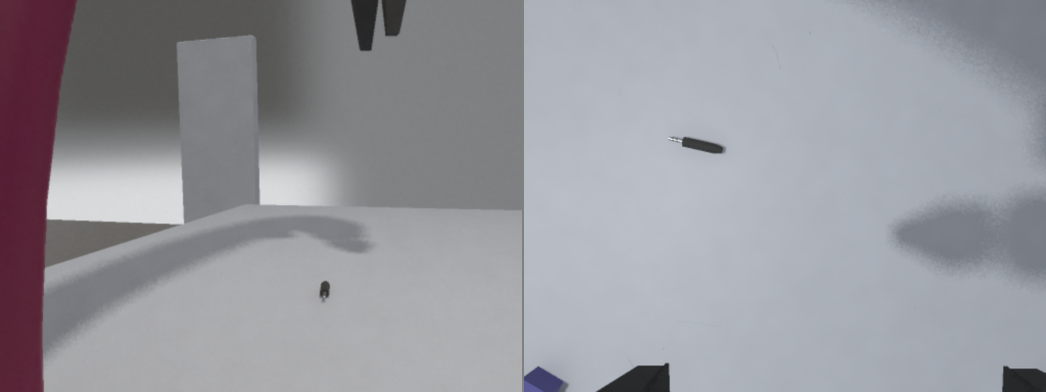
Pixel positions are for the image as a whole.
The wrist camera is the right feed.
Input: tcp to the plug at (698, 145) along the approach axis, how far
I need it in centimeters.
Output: 24.4
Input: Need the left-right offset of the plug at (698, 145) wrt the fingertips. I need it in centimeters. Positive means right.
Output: -9.7
